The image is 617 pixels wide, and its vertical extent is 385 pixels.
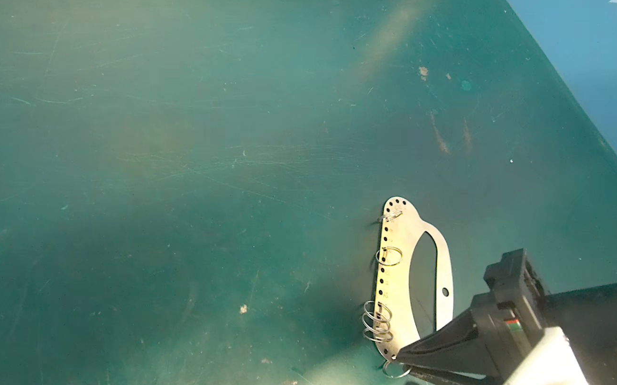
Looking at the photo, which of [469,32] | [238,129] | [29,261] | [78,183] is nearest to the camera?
[29,261]

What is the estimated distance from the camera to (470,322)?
0.22 meters

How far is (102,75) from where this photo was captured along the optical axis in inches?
9.98

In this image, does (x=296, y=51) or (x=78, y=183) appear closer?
(x=78, y=183)

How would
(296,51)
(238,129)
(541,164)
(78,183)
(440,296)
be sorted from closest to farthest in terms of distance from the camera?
(78,183)
(238,129)
(440,296)
(296,51)
(541,164)

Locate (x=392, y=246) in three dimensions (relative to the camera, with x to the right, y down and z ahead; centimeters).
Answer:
(7.5, 4.9, 31.7)

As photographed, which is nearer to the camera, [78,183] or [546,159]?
[78,183]

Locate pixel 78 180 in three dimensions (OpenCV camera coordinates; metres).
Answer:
(-0.172, -0.008, 0.212)

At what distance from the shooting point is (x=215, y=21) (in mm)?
333

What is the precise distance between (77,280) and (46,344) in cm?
4.0

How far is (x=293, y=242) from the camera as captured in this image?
0.27m

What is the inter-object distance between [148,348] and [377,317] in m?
0.19

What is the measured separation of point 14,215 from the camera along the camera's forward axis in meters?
0.18

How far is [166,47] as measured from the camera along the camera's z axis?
0.963ft

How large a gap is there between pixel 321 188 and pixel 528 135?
13.13 inches

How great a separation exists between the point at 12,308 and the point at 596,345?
32.6 cm

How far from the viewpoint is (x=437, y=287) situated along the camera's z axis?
32.1cm

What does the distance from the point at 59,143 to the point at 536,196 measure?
511mm

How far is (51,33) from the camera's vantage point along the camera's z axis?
0.812ft

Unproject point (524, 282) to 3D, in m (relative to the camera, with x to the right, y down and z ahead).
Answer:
(0.121, 0.049, 0.208)

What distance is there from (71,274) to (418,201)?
0.32 m

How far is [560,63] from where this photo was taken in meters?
0.61

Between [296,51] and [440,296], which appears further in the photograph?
[296,51]
